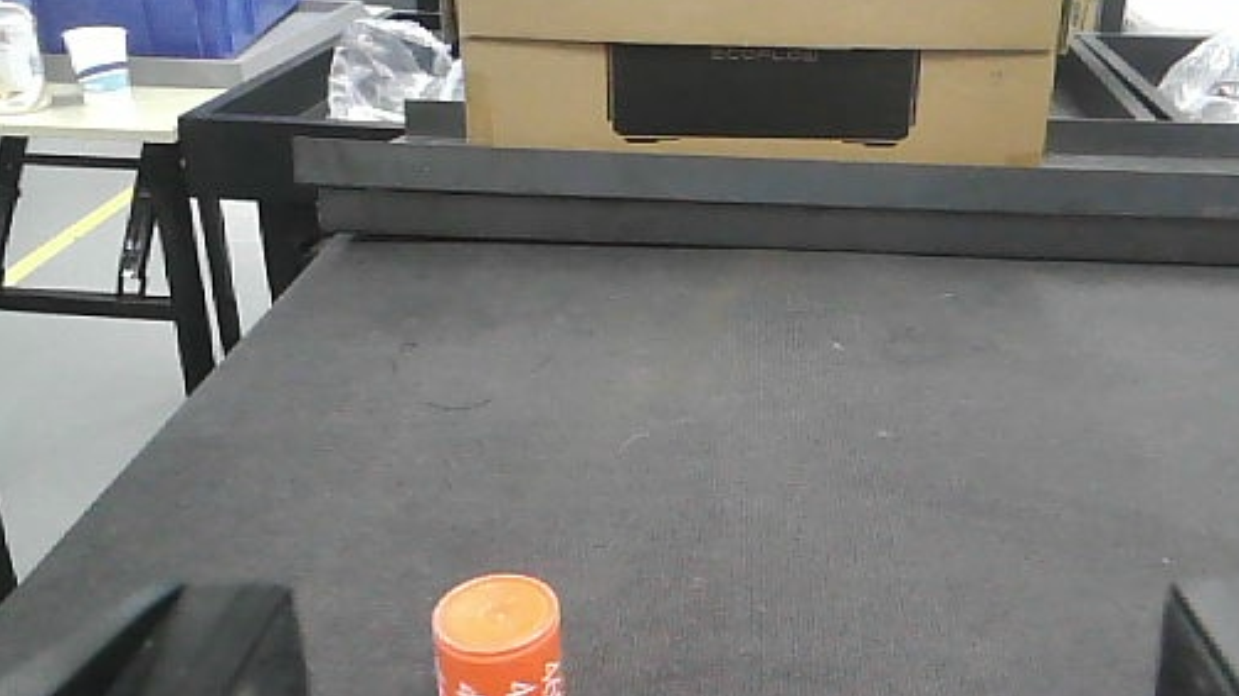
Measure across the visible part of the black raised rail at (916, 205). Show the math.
Actual span ≈ 7.4 cm
Endpoints: (915, 254), (918, 165)
Span in the image = √((918 − 915)² + (254 − 165)²) = 89 px
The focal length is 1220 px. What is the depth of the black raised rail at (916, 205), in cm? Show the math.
Depth = focal length × actual span / span in the image = 1220 × 7.4 / 89 = 101.4 cm
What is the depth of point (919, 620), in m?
0.574
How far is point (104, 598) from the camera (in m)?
0.580
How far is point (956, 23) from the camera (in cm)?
93.4
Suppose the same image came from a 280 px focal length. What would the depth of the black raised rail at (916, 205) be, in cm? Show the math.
Depth = focal length × actual span / span in the image = 280 × 7.4 / 89 = 23.3 cm
